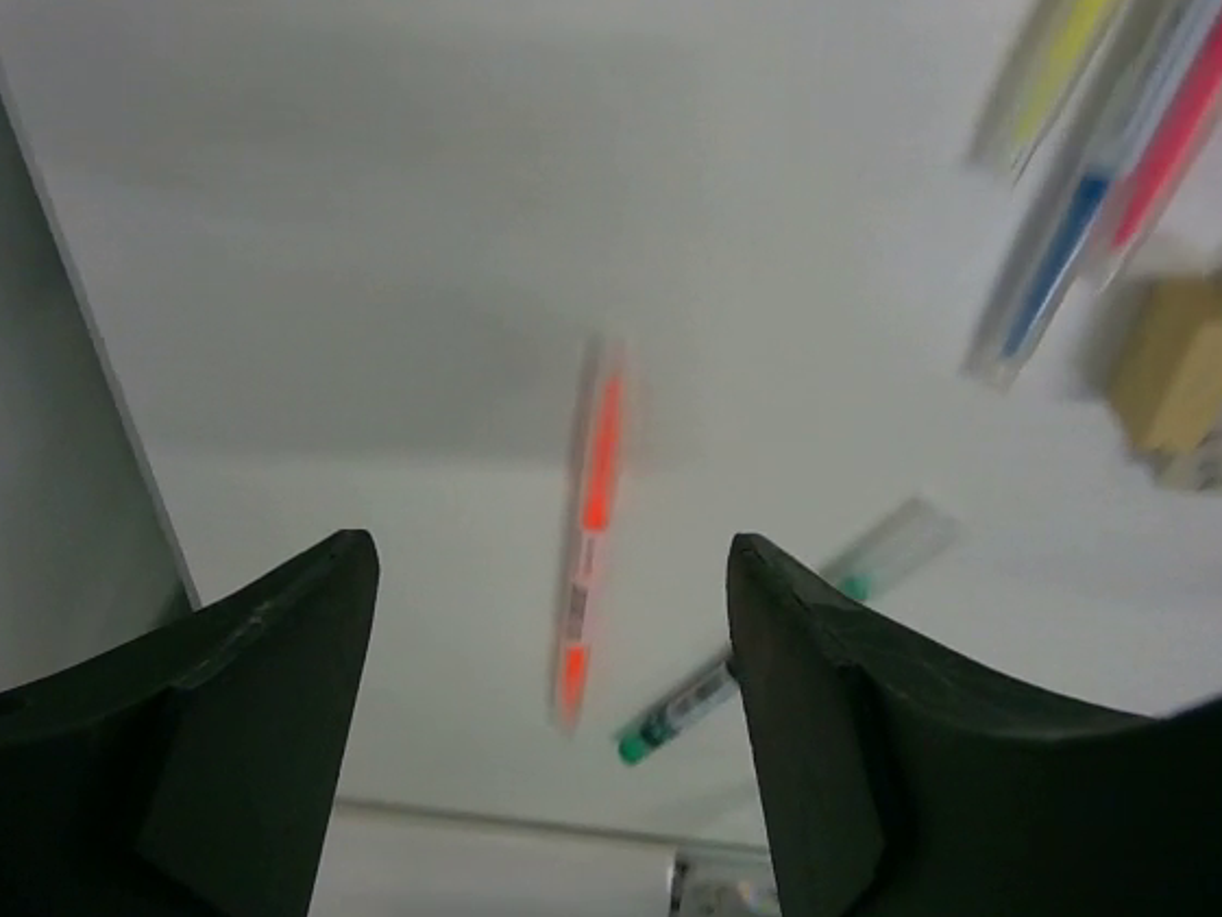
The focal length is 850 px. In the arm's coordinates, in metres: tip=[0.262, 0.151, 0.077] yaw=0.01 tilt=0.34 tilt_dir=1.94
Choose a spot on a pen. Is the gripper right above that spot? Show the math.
Pen: pixel (606, 410)
Spot straight below the gripper: (595, 358)
Gap right in the picture: about 0.003 m
Gap up in the picture: about -0.015 m
Picture right, in the arm's axes = (cos(yaw), sin(yaw)) = (cos(0.01), sin(0.01)) = (1.000, 0.010)
Picture up, in the arm's axes = (-sin(yaw), cos(yaw)) = (-0.010, 1.000)
Move = gap right * picture right + gap up * picture up = 0.003 * (1.000, 0.010) + (-0.015) * (-0.010, 1.000) = (0.003, -0.015) m
New position = tip + move = (0.262, 0.151) + (0.003, -0.015) = (0.265, 0.136) m
Length of the move = sqrt(0.003^2 + (-0.015)^2) = 0.015 m
Lined up (within 0.02 m)? 0.015 < 0.02, so yes
